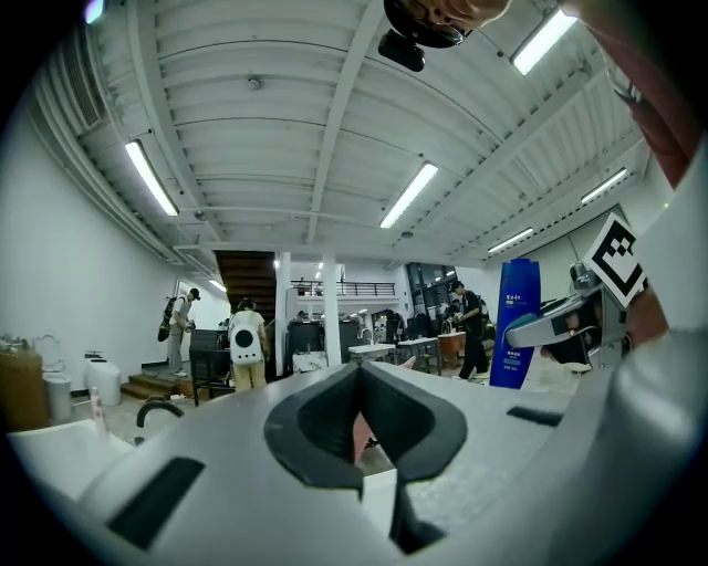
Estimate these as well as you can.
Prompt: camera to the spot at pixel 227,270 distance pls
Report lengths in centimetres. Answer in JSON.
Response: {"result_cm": 322}

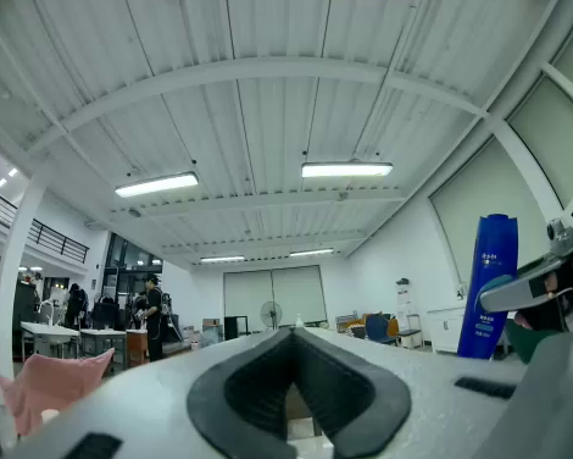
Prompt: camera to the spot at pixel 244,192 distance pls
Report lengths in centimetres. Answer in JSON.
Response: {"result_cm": 286}

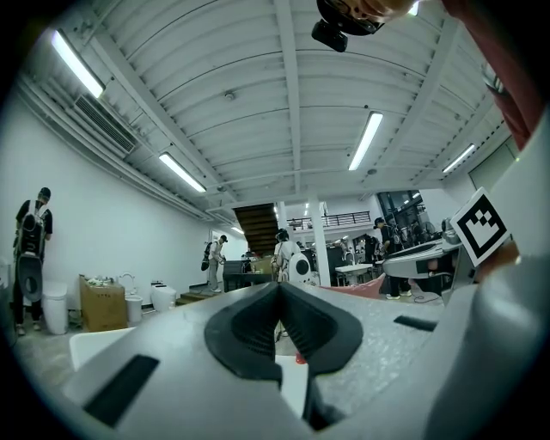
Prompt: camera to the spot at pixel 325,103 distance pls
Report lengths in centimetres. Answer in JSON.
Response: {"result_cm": 134}

